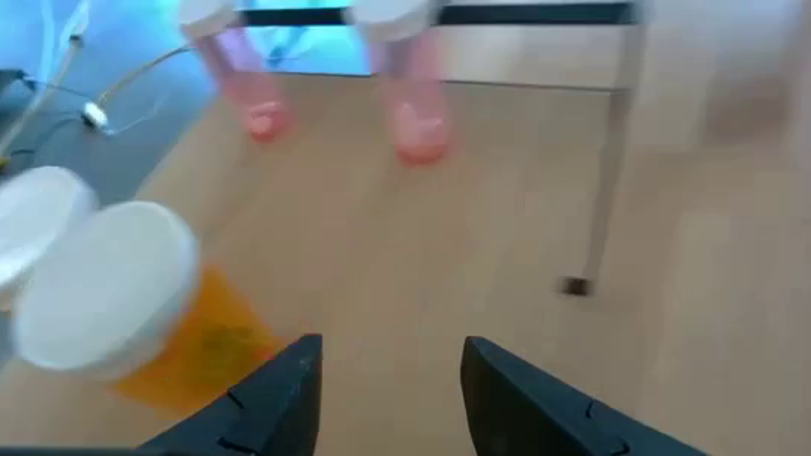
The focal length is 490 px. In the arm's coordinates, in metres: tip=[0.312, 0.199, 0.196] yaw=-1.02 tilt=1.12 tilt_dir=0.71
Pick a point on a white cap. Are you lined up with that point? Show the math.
White cap: pixel (141, 240)
Where the gripper would land if lowered vertically: (433, 437)
Gap right in the picture ~ -0.056 m
Gap up in the picture ~ 0.029 m
Picture right, in the arm's axes = (cos(yaw), sin(yaw)) = (cos(-1.02), sin(-1.02)) = (0.523, -0.852)
Picture up, in the arm's axes = (-sin(yaw), cos(yaw)) = (0.852, 0.523)
Move = gap right * picture right + gap up * picture up = -0.056 * (0.523, -0.852) + 0.029 * (0.852, 0.523) = (-0.005, 0.063) m
New position = tip + move = (0.312, 0.199) + (-0.005, 0.063) = (0.307, 0.262) m
Distance to move = sqrt((-0.005)**2 + 0.063**2) = 0.063 m
Lined up (within 0.02 m)? 0.063 >= 0.02, so no
